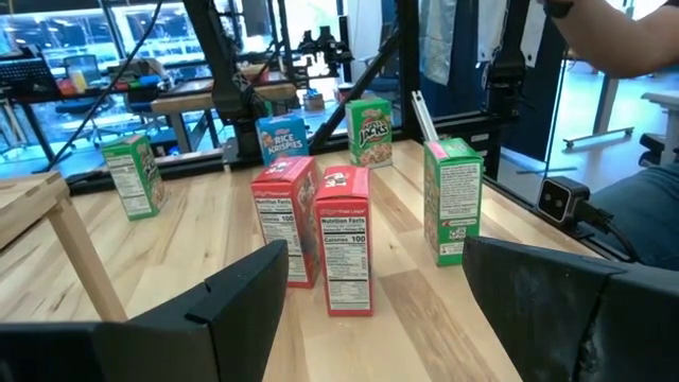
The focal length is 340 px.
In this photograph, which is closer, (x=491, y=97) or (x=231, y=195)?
(x=231, y=195)

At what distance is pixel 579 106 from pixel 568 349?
405.4 centimetres

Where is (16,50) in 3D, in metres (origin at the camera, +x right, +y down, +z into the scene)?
(-3.086, -1.360, 3.226)

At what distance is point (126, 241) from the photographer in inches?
19.36

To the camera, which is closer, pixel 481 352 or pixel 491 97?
pixel 481 352

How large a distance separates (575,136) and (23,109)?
17.959ft

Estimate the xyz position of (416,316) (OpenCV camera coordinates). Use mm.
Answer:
(66, 111, 311)

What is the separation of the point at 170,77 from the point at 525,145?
351.5cm

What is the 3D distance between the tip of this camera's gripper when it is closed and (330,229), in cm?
17.1

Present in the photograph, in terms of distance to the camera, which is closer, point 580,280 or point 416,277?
point 580,280

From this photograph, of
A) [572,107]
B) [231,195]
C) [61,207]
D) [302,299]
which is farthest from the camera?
[572,107]

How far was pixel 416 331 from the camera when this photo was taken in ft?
0.970

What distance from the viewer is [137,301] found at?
1.211 ft

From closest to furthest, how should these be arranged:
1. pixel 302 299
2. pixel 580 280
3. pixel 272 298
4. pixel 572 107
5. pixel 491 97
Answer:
pixel 580 280
pixel 272 298
pixel 302 299
pixel 491 97
pixel 572 107

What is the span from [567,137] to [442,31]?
155.4 cm

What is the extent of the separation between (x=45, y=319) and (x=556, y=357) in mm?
468

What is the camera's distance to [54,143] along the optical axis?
12.338 ft

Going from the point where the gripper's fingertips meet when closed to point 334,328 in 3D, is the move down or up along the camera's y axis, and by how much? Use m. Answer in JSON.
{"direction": "down", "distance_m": 0.101}

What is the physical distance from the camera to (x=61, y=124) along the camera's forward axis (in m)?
3.716

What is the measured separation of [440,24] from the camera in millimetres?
3357

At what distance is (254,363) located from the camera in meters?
0.078

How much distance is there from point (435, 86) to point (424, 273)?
3.663m

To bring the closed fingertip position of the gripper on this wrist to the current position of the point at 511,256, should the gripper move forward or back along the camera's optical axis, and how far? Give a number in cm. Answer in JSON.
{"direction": "back", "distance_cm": 2.9}

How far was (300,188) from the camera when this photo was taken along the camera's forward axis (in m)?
0.329

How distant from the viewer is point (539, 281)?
0.070m

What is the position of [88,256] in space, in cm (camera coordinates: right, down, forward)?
(-19.7, 4.8, 26.4)

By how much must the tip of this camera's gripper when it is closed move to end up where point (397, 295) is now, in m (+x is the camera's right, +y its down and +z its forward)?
(0.043, 0.081, 0.230)
